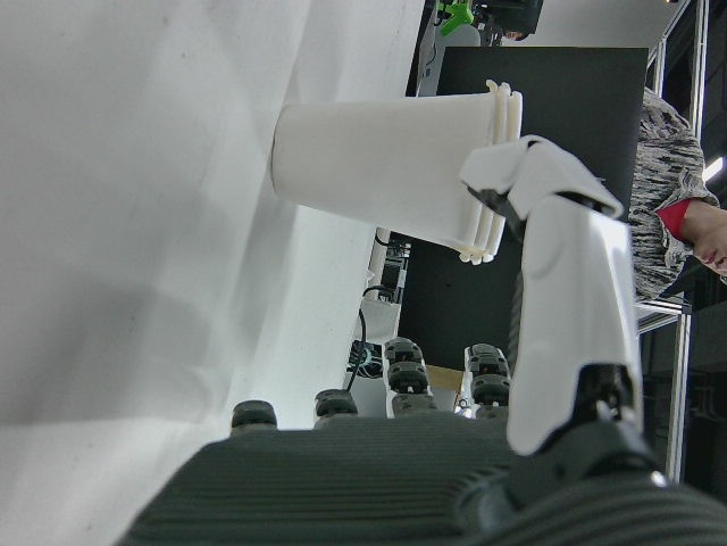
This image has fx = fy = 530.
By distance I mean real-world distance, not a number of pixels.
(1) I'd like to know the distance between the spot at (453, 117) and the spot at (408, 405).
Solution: 4.9 in
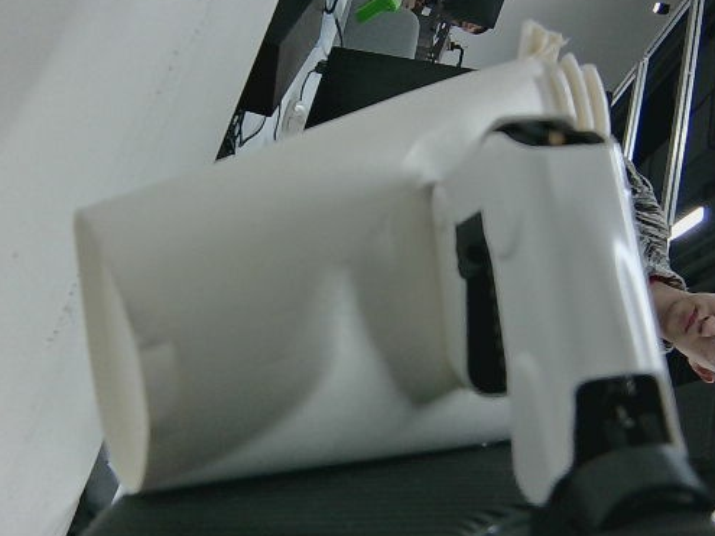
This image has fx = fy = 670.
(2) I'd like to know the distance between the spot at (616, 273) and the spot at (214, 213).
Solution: 3.0 in
